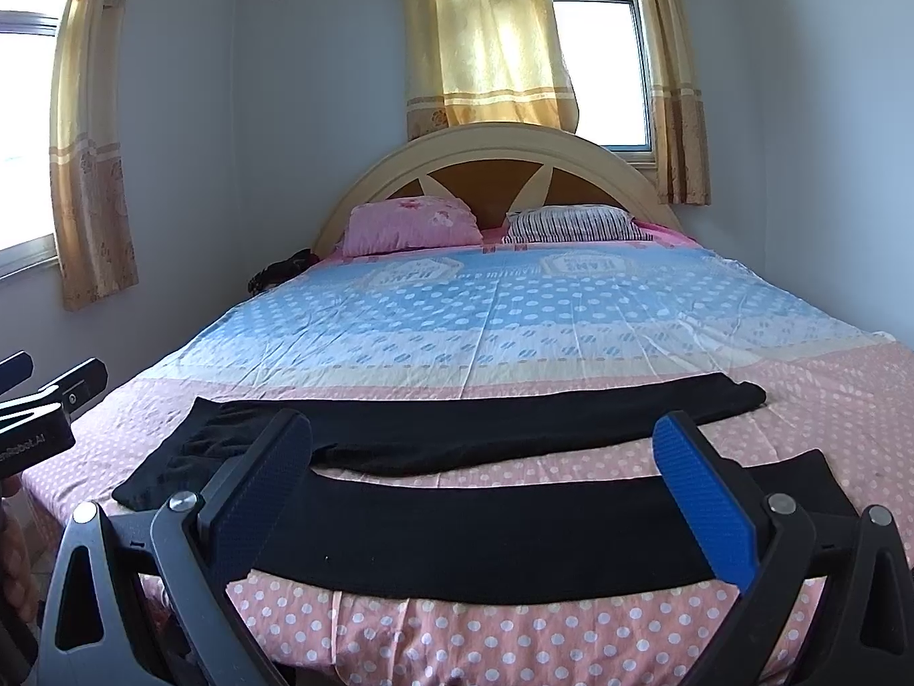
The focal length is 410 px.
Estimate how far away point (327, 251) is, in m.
2.107
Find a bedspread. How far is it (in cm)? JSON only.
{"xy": [538, 318], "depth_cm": 85.8}
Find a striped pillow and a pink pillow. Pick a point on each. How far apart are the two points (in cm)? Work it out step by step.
Striped pillow: pixel (552, 222), depth: about 170.1 cm
Pink pillow: pixel (411, 222), depth: about 163.3 cm
Offset across the image: about 58.3 cm
Depth offset = 170.1 - 163.3 = 6.8 cm
Total distance = sqrt(offset across the image^2 + depth offset^2) = sqrt(58.3^2 + 6.8^2) = 58.7 cm
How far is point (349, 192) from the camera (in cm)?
202.9
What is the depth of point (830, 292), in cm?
132.4
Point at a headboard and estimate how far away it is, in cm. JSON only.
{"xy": [497, 167], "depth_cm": 193.4}
